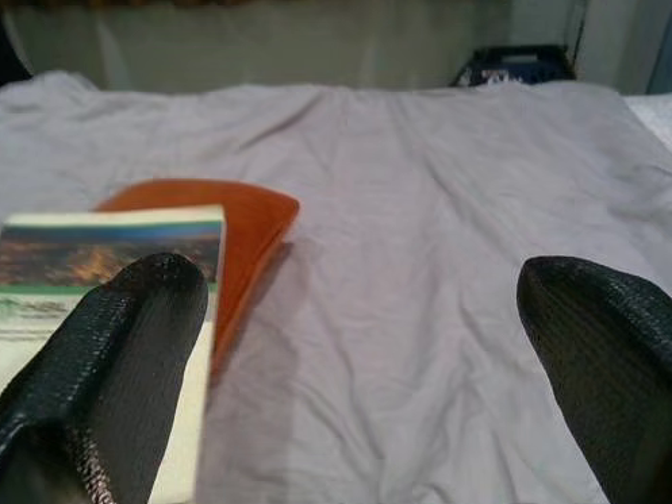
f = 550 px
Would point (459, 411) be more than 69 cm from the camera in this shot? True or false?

false

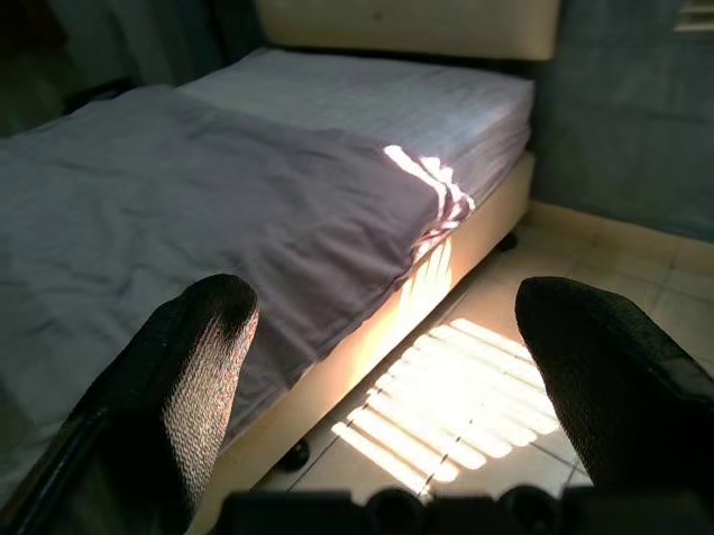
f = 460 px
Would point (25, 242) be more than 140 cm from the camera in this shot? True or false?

false

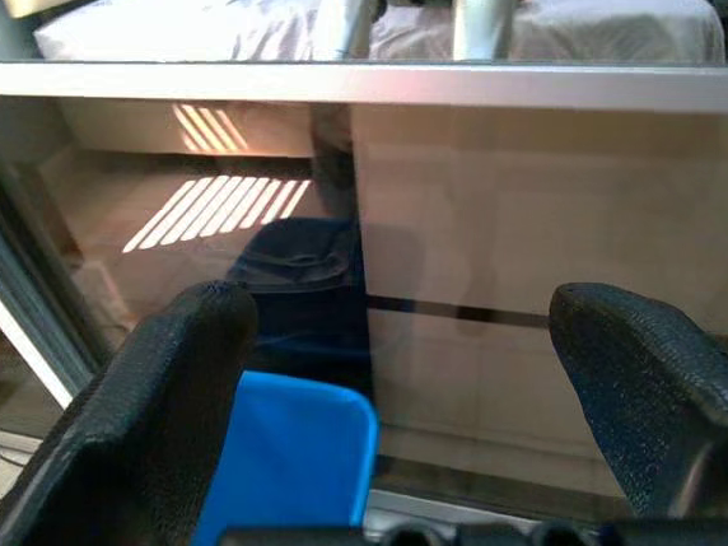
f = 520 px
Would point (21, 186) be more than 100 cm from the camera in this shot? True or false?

false

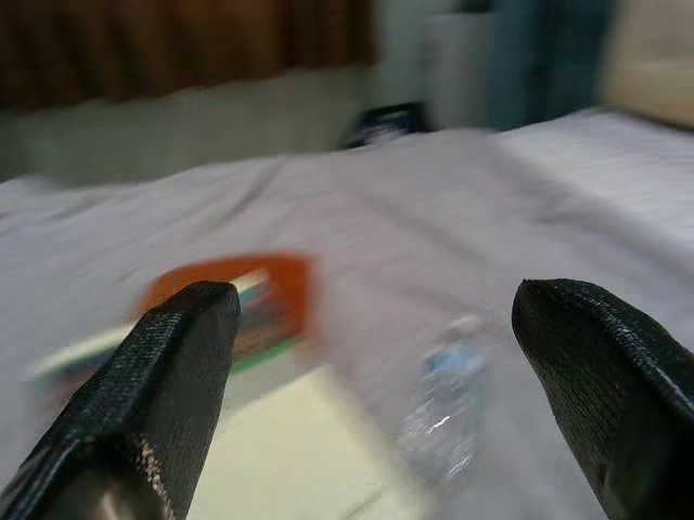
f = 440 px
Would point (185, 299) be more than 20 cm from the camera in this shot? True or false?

false

